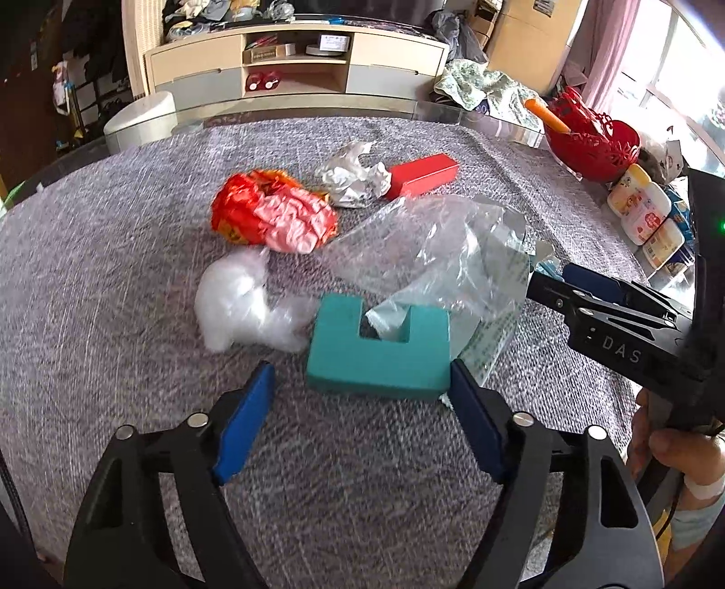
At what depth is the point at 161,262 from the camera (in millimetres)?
139

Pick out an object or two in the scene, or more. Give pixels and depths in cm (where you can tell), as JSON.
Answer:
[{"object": "crinkled clear plastic bag", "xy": [435, 253]}, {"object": "white plastic wad", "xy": [235, 303], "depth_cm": 10.5}, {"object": "teal foam block", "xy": [377, 350], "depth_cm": 11.2}, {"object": "crumpled red wrapper", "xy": [272, 213], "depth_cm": 12.2}, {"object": "worktop", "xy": [114, 253]}, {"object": "red box", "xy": [423, 171], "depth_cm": 19.6}]

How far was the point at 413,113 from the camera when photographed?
13.12 inches

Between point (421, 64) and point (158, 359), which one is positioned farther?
point (421, 64)

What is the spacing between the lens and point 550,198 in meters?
0.265

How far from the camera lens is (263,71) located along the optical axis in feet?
3.360

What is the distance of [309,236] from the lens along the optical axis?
13.0 centimetres

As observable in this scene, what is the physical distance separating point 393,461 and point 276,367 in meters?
0.068

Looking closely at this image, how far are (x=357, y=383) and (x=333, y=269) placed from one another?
0.235 ft

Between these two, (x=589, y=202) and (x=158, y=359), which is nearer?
(x=158, y=359)

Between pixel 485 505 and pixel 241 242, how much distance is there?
0.582ft

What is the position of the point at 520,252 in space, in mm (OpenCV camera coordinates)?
(93, -23, 146)

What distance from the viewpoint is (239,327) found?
0.106m

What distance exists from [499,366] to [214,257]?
176 mm

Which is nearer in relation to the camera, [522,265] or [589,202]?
[522,265]

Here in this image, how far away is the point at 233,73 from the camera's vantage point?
876mm

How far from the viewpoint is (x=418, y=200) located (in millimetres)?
183

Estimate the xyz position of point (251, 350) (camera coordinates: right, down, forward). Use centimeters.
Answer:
(-5.3, 2.8, 12.3)
